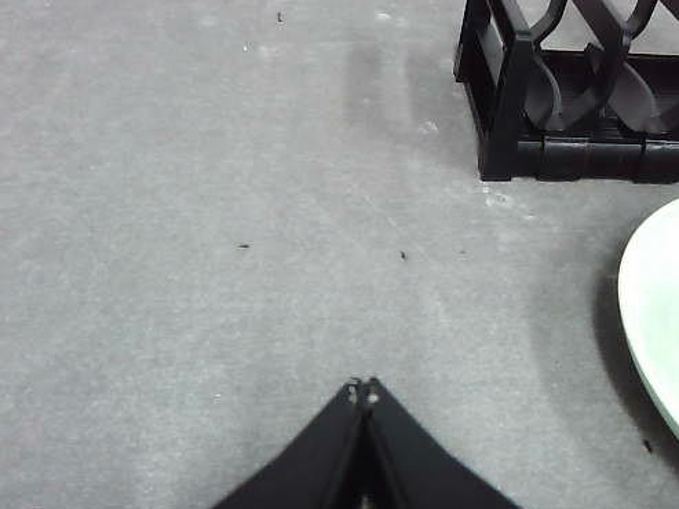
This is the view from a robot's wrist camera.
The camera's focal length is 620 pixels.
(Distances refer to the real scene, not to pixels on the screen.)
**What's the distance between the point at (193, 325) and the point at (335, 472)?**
6.7 inches

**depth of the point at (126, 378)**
9.1 inches

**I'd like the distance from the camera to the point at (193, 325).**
9.9 inches

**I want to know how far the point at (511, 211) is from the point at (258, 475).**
9.7 inches

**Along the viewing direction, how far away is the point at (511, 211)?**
12.2 inches

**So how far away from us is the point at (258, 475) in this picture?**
3.5 inches

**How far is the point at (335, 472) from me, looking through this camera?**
3.5 inches

